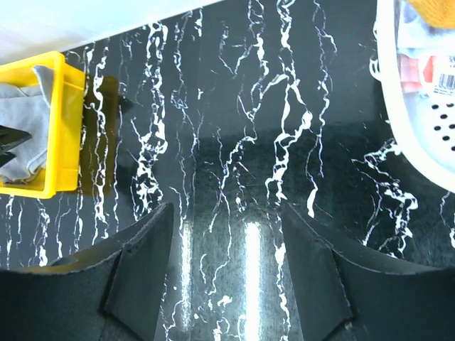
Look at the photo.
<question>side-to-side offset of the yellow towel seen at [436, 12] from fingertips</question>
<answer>132 mm to the right</answer>
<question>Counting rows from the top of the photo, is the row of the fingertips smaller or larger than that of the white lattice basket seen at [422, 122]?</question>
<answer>larger</answer>
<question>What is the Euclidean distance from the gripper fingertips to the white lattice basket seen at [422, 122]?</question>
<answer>237 mm</answer>
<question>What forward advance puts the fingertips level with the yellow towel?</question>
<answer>107 mm</answer>
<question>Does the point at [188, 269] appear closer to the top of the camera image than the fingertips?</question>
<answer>no</answer>
